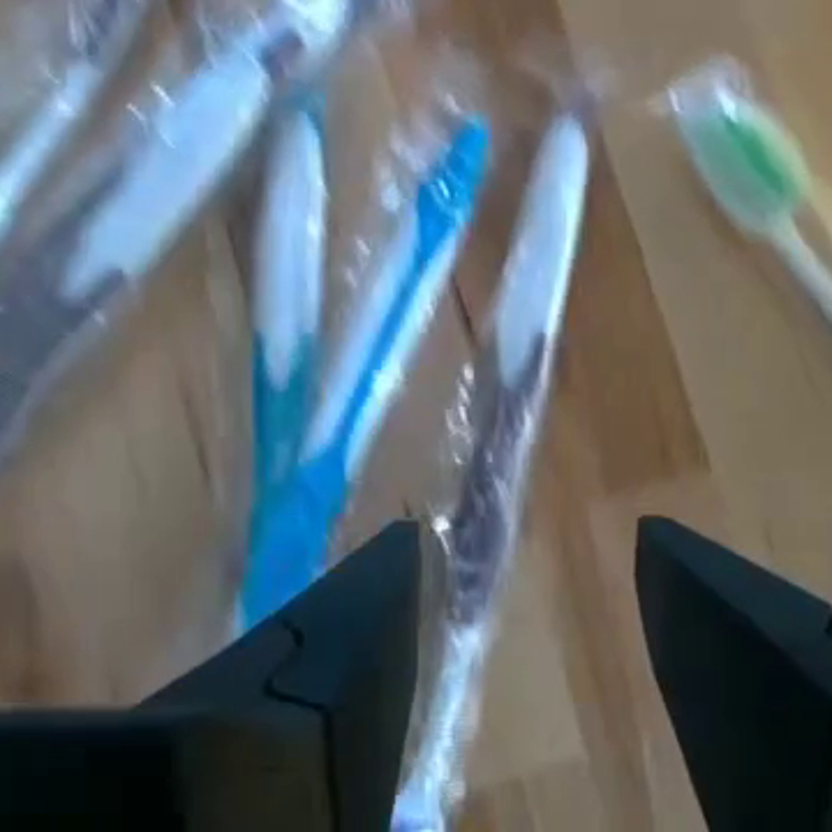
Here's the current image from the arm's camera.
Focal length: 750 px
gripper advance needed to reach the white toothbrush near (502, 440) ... 5.1 cm.
